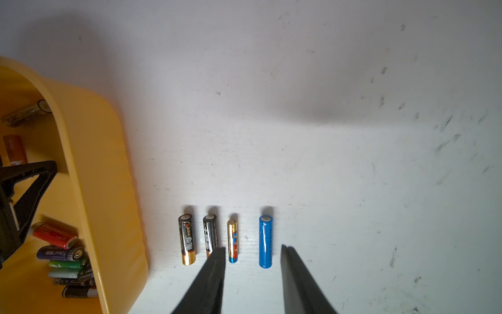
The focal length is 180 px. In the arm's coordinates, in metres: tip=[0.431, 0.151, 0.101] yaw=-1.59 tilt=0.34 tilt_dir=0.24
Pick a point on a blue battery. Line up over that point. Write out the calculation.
Blue battery: at (265, 219)
Where the gripper would land: (258, 197)
Gap right in the image ≈ 0.007 m
Gap up in the image ≈ -0.018 m
Image right, in the arm's axes = (cos(yaw), sin(yaw)) = (cos(-1.59), sin(-1.59)) = (-0.019, -1.000)
Image up, in the arm's axes = (-sin(yaw), cos(yaw)) = (1.000, -0.019)
Move = gap right × image right + gap up × image up = 0.007 × (-0.019, -1.000) + (-0.018) × (1.000, -0.019) = (-0.018, -0.007) m
Goal = tip + move = (0.431, 0.151) + (-0.018, -0.007) = (0.413, 0.144) m
Distance to move = √((-0.018)² + (-0.007)²) = 0.019 m
Already lined up (within 0.02 m)? 0.019 < 0.02, so yes
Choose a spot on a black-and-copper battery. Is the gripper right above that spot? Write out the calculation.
Black-and-copper battery: at (185, 218)
Where the gripper would land: (258, 197)
Gap right in the image ≈ -0.076 m
Gap up in the image ≈ -0.021 m
Image right, in the arm's axes = (cos(yaw), sin(yaw)) = (cos(-1.59), sin(-1.59)) = (-0.019, -1.000)
Image up, in the arm's axes = (-sin(yaw), cos(yaw)) = (1.000, -0.019)
Move = gap right × image right + gap up × image up = -0.076 × (-0.019, -1.000) + (-0.021) × (1.000, -0.019) = (-0.020, 0.076) m
Goal = tip + move = (0.431, 0.151) + (-0.020, 0.076) = (0.411, 0.227) m
Distance to move = √((-0.020)² + 0.076²) = 0.079 m
Lined up (within 0.02 m)? 0.079 ≥ 0.02, so no
